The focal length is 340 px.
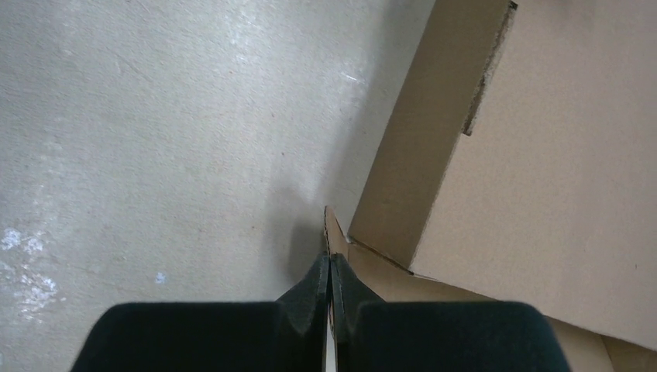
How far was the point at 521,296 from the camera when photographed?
0.533 ft

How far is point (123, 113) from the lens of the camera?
145mm

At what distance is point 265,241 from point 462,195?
10.0 centimetres

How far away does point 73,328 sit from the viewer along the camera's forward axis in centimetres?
14.8

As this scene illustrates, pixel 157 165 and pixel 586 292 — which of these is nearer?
pixel 157 165

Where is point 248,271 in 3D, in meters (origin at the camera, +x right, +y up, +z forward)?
(-0.045, -0.042, 0.174)

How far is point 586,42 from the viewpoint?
6.22 inches

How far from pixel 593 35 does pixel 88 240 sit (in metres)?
0.25

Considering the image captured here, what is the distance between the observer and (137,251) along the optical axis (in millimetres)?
154

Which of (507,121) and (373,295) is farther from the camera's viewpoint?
(507,121)

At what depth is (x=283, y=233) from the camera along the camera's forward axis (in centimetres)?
17.9

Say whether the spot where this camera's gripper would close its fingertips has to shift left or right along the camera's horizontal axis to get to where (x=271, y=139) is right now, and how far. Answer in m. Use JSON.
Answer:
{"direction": "left", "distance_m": 0.030}

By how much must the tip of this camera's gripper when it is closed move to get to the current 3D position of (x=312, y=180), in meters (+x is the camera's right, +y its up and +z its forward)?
(-0.010, 0.031, 0.033)

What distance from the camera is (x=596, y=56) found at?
162mm

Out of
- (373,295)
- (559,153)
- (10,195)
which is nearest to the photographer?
(373,295)

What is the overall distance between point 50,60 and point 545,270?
9.47 inches

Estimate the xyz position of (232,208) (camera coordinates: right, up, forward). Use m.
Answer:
(-0.051, -0.009, 0.168)

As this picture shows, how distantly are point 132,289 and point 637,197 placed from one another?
0.27m

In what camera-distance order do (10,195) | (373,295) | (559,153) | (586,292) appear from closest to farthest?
1. (373,295)
2. (10,195)
3. (559,153)
4. (586,292)

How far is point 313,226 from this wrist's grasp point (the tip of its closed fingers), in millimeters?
38

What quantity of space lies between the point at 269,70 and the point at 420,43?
3.53 inches

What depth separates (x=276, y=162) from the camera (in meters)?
0.17

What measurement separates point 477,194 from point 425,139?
0.111 feet

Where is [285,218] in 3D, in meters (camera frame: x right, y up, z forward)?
(-0.026, -0.015, 0.178)

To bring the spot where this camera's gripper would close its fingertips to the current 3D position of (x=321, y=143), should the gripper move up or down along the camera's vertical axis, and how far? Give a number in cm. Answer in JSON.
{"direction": "up", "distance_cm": 5.1}

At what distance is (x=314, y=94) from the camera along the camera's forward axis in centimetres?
17.6
